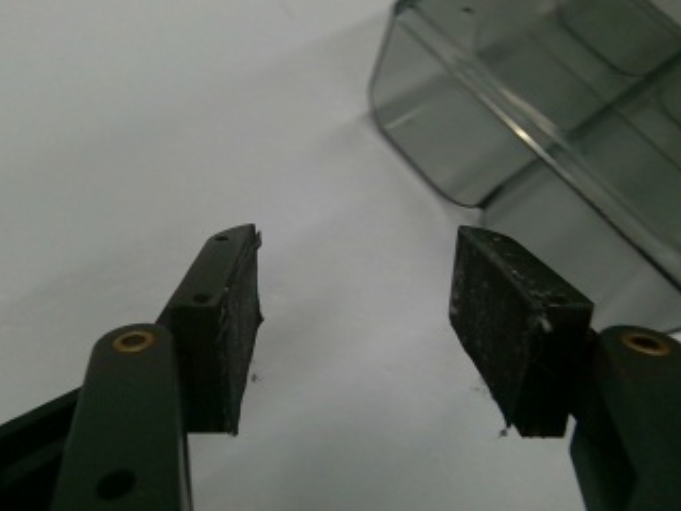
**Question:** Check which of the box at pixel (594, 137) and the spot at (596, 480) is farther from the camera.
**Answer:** the box at pixel (594, 137)

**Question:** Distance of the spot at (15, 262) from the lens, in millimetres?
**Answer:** around 132 mm

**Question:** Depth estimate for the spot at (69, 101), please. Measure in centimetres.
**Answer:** around 15.8 cm

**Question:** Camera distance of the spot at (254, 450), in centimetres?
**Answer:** around 12.5 cm

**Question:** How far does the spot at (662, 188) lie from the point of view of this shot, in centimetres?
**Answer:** around 19.2 cm

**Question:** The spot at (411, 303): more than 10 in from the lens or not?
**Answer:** no

